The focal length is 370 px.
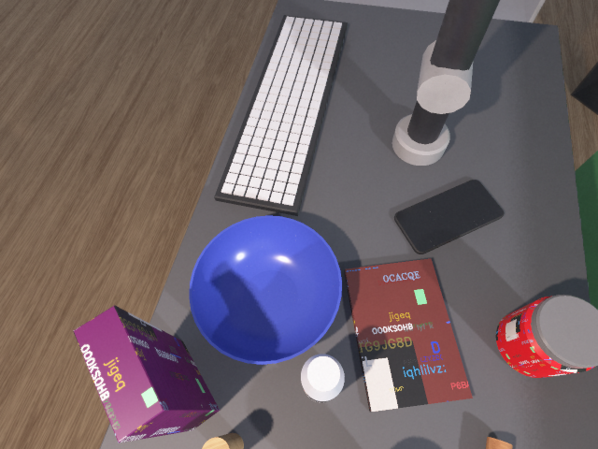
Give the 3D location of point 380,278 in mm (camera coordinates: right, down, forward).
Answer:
(110, 72, 498)

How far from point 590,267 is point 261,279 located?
88.7 centimetres

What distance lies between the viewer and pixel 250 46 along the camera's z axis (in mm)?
1775

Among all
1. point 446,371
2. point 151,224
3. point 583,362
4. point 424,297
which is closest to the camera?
point 583,362

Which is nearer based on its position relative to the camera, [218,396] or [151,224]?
[218,396]

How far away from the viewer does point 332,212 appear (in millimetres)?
557

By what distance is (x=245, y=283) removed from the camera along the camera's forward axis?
50.7cm

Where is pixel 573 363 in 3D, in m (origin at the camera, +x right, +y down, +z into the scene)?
(0.269, 0.136, 0.365)

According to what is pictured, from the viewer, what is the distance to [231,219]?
1.830 ft

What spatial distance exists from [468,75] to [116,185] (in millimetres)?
1352

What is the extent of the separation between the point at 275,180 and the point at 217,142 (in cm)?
103.3

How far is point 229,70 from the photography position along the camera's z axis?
1706 mm

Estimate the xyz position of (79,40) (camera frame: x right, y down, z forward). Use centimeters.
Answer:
(-108.3, -90.7, 183.6)

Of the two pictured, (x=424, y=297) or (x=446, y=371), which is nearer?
(x=446, y=371)

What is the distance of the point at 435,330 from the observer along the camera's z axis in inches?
18.32

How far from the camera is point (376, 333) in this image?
466mm

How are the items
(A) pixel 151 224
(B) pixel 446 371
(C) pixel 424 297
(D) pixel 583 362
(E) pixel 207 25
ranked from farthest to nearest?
(E) pixel 207 25 > (A) pixel 151 224 > (C) pixel 424 297 > (B) pixel 446 371 > (D) pixel 583 362

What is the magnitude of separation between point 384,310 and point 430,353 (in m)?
0.073

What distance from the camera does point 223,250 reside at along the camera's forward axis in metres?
0.496

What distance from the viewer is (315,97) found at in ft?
2.095

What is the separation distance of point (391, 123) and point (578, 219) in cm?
31.2

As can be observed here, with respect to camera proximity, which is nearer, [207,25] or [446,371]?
[446,371]

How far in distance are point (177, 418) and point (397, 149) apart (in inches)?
18.40
